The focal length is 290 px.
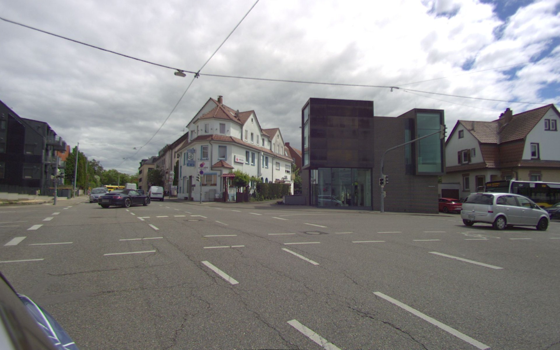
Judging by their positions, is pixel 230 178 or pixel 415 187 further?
pixel 230 178

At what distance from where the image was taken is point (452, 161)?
3543 centimetres

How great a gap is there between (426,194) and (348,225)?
1959 cm

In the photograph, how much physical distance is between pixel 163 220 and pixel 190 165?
25.3 meters

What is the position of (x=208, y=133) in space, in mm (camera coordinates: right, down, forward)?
(-8402, -4973, 36564)

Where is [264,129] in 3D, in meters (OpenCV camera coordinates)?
(-2.06, -7.70, 52.40)

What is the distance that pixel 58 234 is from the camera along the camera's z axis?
8.40 metres

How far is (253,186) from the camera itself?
1671 inches

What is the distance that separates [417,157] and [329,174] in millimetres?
31188

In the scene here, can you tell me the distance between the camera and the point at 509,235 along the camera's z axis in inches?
409

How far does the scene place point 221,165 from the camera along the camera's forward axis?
35.1m

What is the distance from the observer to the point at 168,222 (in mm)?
11034

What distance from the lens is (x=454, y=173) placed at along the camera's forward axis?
35044mm

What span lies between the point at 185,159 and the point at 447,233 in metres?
38.3

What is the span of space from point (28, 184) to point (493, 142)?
55.6m

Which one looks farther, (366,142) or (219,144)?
(219,144)

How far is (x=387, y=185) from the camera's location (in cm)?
2723

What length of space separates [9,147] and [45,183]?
21.6 ft

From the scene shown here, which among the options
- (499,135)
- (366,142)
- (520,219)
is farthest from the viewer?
(499,135)

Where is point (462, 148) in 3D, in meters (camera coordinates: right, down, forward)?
(21.74, -2.91, 33.92)

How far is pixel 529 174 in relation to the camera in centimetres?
2855

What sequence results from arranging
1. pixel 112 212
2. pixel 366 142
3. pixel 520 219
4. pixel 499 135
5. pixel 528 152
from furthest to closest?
pixel 499 135 > pixel 528 152 > pixel 366 142 > pixel 112 212 > pixel 520 219

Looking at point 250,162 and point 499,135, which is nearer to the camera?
point 499,135
